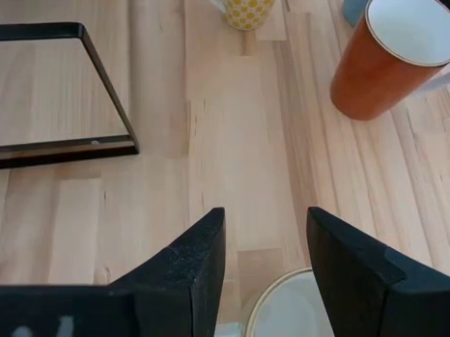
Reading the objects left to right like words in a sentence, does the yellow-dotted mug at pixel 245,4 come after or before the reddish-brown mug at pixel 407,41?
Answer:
before
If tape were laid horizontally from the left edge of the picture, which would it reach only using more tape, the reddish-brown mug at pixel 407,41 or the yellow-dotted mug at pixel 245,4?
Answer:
the reddish-brown mug
